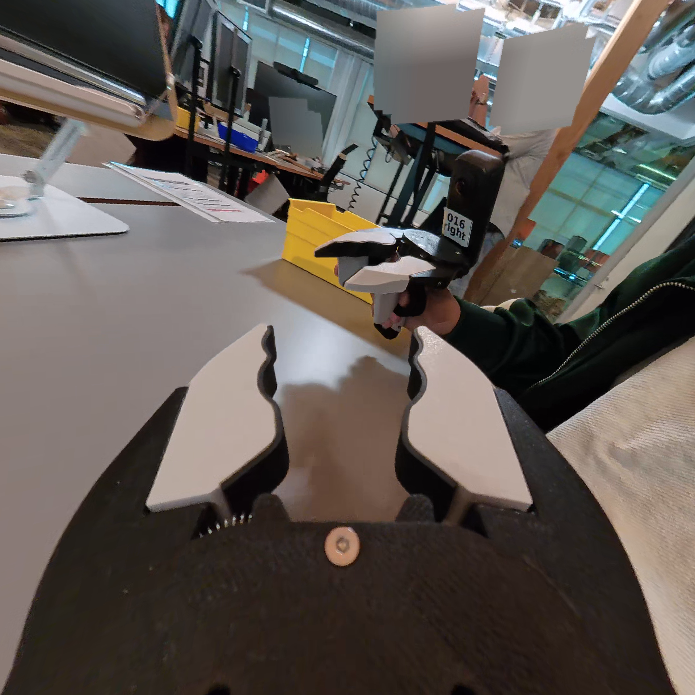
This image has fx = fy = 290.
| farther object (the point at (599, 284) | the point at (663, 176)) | The point at (663, 176). |
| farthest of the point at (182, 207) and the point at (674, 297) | The point at (182, 207). |
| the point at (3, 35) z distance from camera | 0.22 metres. |
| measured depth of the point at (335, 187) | 4.67 metres. |
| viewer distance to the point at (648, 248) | 2.80 metres. |
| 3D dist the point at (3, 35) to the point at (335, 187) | 5.02 metres. |
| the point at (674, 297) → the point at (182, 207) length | 0.72 metres. |
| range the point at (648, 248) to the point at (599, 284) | 0.48 metres. |
